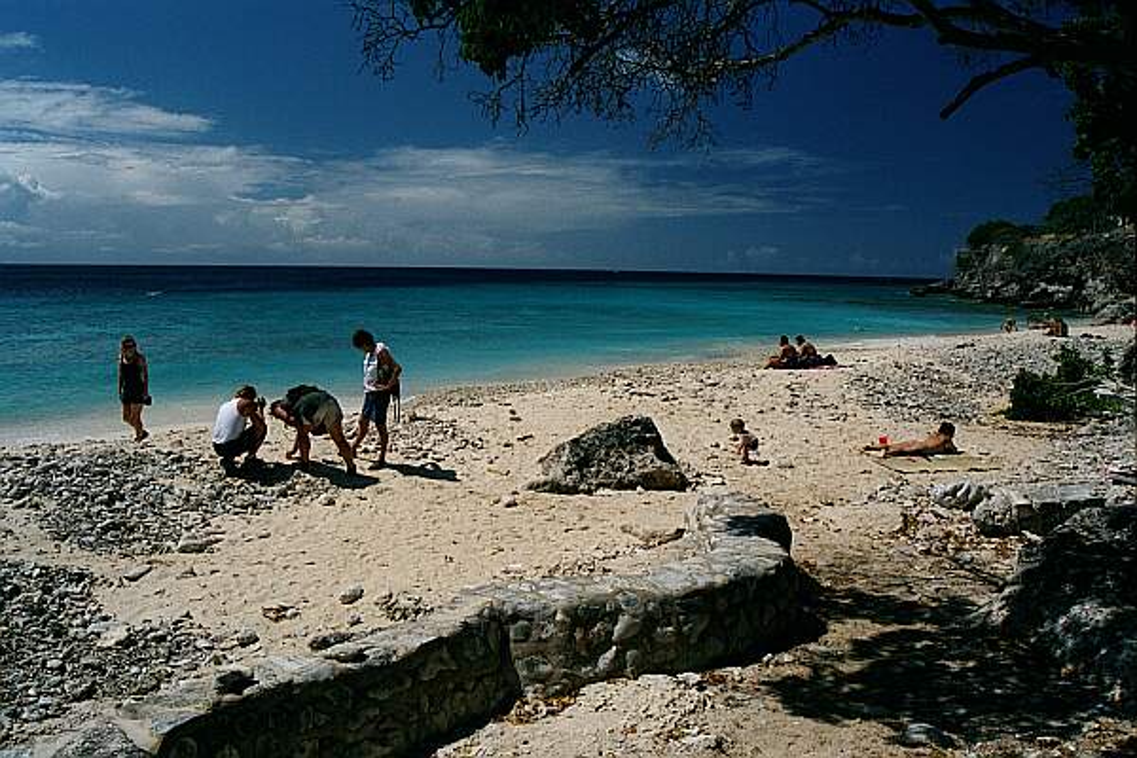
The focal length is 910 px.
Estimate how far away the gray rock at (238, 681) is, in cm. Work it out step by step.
Edge pixels: (213, 683), (256, 682)
Actual size ≈ 21.5 cm
Size in pixels = √((256 − 213)² + (683 − 682)²) = 43 px
Depth = focal length × actual size / size in pixels = 910 × 21.5 / 43 = 455.0 cm
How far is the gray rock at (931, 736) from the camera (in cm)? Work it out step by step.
Edge pixels: (901, 737), (955, 740)
Actual size ≈ 29.1 cm
Size in pixels = √((955 − 901)² + (740 − 737)²) = 54 px
Depth = focal length × actual size / size in pixels = 910 × 29.1 / 54 = 490.4 cm
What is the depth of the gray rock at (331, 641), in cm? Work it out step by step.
Edge pixels: (308, 648), (352, 631)
Actual size ≈ 34.0 cm
Size in pixels = √((352 − 308)² + (648 − 631)²) = 47 px
Depth = focal length × actual size / size in pixels = 910 × 34.0 / 47 = 658.3 cm
